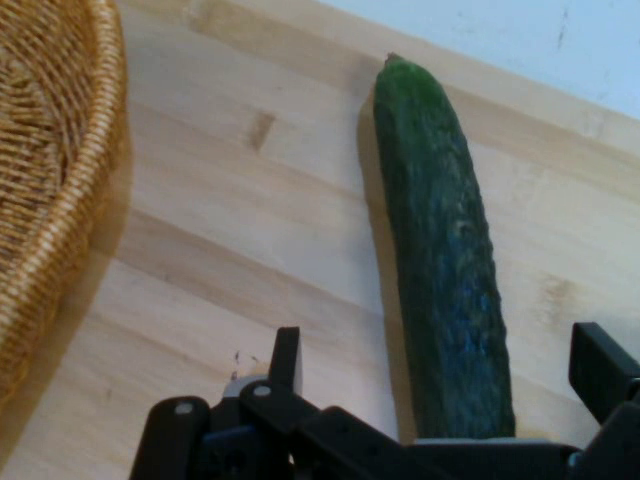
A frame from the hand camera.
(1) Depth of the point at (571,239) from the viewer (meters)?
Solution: 0.27
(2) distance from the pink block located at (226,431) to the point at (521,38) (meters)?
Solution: no pink block visible
